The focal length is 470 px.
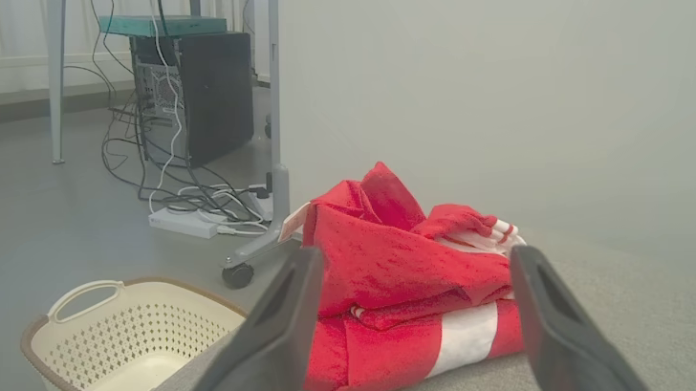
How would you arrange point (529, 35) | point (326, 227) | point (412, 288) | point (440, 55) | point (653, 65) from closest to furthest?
1. point (412, 288)
2. point (326, 227)
3. point (653, 65)
4. point (529, 35)
5. point (440, 55)

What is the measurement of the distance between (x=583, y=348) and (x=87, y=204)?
159.8 cm

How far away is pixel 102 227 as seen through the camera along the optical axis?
4.386ft

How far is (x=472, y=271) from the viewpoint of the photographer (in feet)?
0.927

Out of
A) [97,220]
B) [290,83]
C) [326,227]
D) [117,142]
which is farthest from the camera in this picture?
[117,142]

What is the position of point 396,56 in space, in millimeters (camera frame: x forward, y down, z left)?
(880, -255, -90)

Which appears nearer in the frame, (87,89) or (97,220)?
(97,220)

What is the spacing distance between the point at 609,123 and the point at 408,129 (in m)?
0.361

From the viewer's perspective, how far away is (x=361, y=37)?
2.983ft

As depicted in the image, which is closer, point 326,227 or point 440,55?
point 326,227

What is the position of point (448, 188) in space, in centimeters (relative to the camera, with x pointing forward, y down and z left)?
(89.0, -1.4, -19.4)

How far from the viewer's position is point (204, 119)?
170.7cm

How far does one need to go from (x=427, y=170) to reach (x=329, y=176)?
239 millimetres

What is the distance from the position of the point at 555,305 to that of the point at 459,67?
31.08 inches

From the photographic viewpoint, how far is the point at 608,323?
0.330m

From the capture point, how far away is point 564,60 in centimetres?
71.1

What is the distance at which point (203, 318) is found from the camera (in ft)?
2.691

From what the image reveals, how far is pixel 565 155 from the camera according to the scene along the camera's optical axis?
2.448ft

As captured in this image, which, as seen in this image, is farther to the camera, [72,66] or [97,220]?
[72,66]

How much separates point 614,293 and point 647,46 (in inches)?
17.87

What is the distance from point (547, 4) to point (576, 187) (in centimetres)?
29.7

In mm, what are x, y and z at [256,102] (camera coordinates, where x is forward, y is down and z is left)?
(2132, -395, 381)

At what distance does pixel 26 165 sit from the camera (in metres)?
1.717
